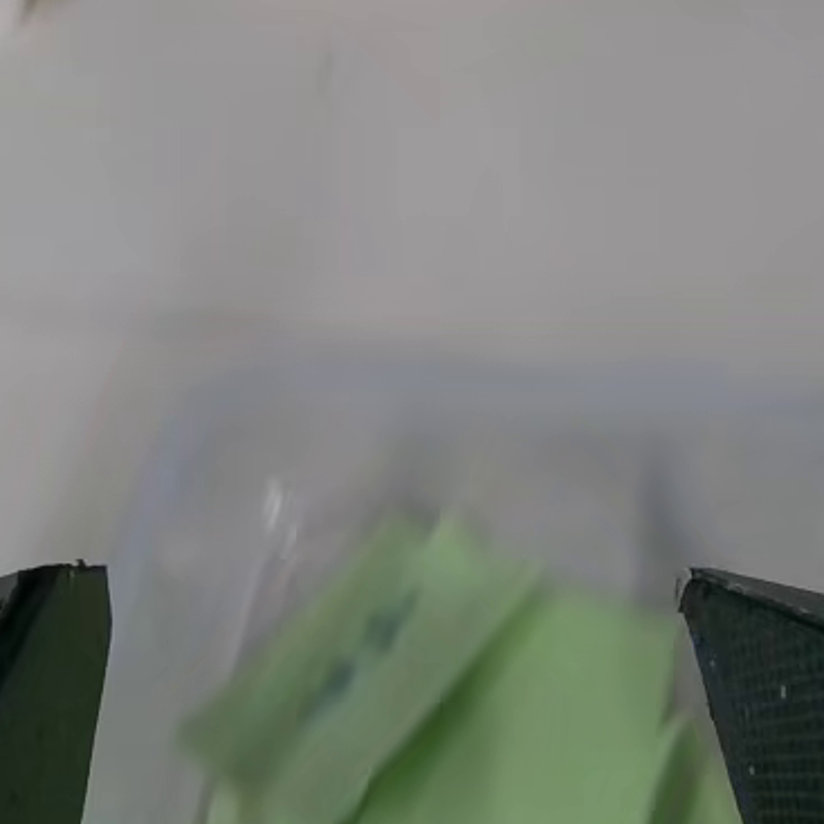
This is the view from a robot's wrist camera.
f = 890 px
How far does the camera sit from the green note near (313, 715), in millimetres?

197 millimetres

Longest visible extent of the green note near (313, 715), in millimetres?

82 millimetres

